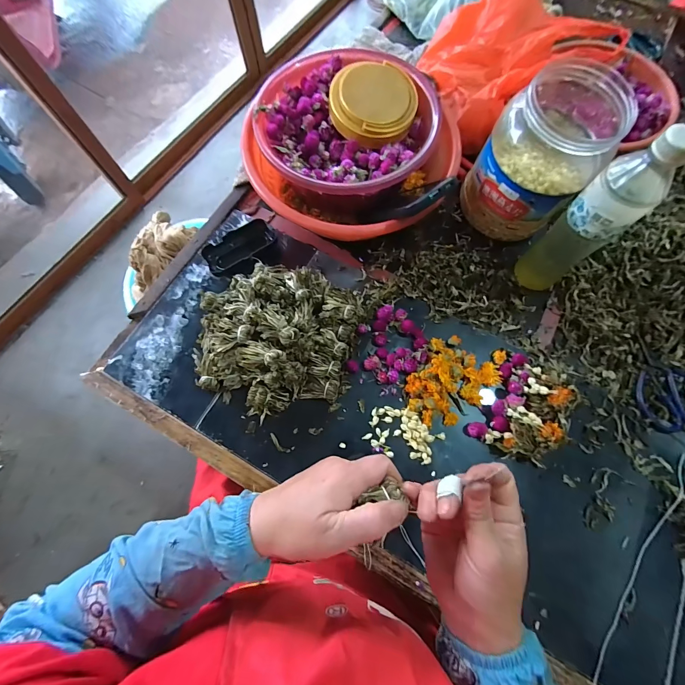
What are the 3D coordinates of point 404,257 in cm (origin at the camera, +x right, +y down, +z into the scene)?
(9.8, -13.4, 50.5)

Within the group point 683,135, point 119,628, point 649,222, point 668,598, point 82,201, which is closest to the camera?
point 119,628

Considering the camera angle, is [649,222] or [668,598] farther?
[649,222]

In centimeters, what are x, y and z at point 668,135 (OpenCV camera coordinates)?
(28.4, -18.1, 28.1)

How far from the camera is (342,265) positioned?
1.629 feet

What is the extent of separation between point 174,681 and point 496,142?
596 millimetres

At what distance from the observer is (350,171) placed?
0.426 m

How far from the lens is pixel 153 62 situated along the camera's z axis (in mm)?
1795

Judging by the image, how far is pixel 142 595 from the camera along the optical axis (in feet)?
0.803

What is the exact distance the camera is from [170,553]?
0.251 metres

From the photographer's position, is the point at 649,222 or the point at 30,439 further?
the point at 30,439

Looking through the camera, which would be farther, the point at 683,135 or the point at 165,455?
the point at 165,455

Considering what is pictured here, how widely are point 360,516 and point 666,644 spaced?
0.408m

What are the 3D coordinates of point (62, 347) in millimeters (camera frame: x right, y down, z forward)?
(-967, 17, 1114)

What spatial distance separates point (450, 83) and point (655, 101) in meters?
0.313

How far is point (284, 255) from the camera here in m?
0.640

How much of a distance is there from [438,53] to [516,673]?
0.761m

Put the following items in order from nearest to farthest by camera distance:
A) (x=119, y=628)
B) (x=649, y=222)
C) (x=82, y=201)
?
(x=119, y=628) → (x=649, y=222) → (x=82, y=201)

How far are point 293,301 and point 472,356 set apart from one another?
0.257 m

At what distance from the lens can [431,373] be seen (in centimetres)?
41.9

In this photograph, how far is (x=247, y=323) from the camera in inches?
16.18

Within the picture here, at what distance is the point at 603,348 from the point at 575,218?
0.202 metres

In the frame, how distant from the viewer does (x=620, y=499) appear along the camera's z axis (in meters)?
0.391
